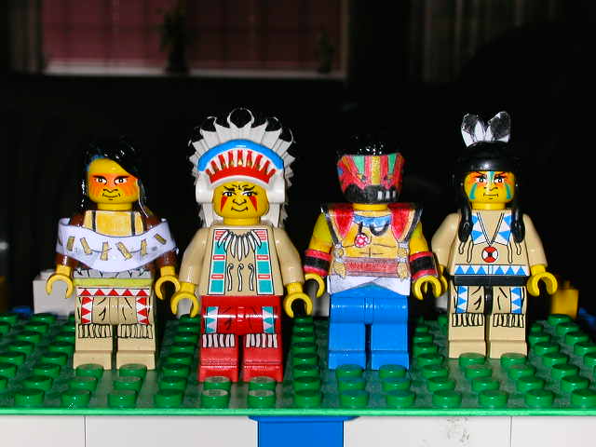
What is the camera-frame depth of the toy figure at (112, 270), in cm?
23.6
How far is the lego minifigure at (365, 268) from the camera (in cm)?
23.7
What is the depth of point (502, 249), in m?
0.24
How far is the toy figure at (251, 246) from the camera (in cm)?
22.9
